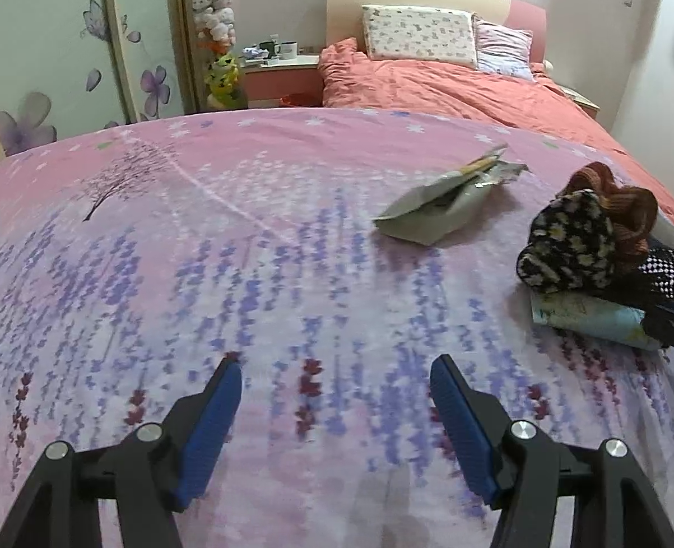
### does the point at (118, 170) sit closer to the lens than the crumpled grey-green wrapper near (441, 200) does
No.

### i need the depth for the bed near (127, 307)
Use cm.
About 17.3 centimetres.

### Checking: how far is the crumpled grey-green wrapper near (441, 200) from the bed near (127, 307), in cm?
About 20.5 centimetres.

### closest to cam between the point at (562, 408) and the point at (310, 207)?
The point at (562, 408).

